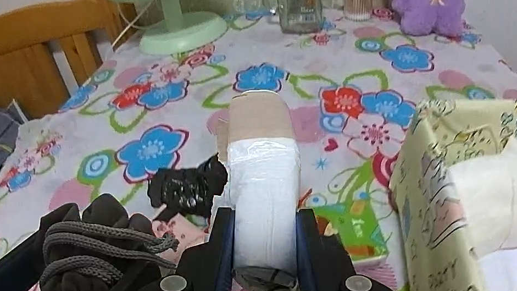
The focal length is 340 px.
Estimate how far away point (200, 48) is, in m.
0.568
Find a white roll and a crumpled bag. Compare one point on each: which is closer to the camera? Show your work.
White roll: at (263, 191), depth ≈ 12.4 cm
Crumpled bag: at (187, 187), depth ≈ 28.1 cm
Comparison: 12.4 < 28.1
Closer: white roll
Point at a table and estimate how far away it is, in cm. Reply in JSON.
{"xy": [476, 65], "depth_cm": 43.6}
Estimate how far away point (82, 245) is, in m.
0.108
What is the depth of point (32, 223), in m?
0.291
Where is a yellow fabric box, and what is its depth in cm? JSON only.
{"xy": [437, 197], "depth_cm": 15.8}
